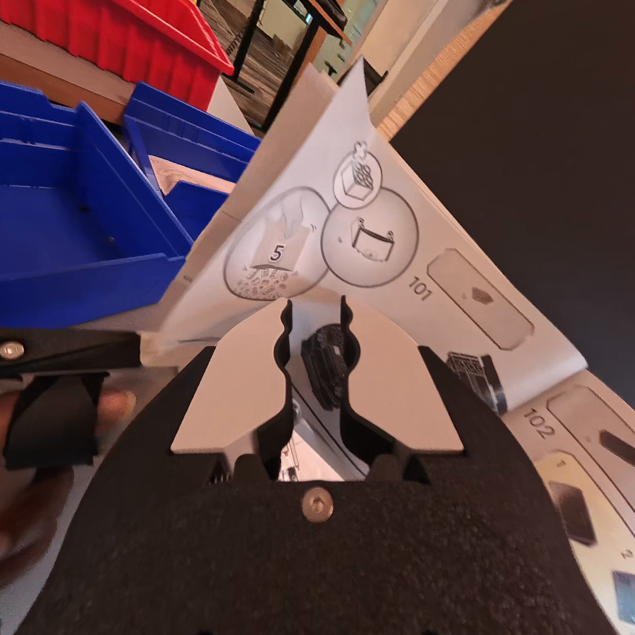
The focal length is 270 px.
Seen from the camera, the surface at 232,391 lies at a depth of 7.7 centimeters.
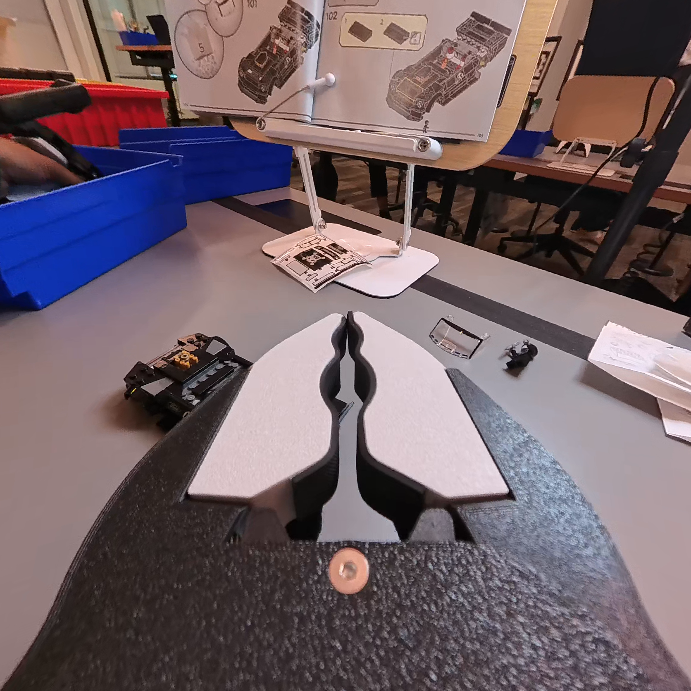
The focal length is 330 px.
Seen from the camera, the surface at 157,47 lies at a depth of 262.7 centimeters.
